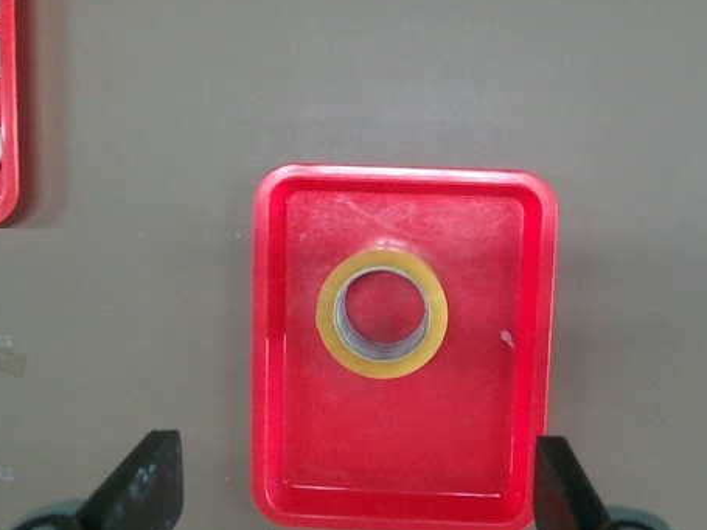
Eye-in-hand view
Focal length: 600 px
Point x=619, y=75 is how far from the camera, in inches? 20
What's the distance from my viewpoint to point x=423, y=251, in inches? 22
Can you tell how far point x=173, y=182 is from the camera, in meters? 0.57
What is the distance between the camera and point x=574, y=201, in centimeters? 53
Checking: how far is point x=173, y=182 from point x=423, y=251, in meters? 0.24
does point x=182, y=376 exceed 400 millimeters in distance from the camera Yep.
